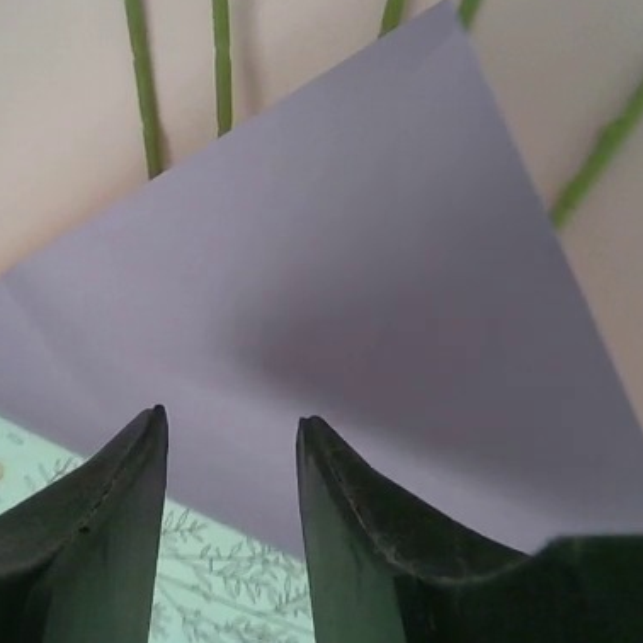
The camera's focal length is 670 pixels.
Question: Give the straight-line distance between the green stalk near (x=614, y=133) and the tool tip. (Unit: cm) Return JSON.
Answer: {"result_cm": 13.4}

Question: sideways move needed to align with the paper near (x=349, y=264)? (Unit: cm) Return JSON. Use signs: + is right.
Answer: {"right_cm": 3.6}

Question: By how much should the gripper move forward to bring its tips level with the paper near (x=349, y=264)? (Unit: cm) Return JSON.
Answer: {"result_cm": 7.3}

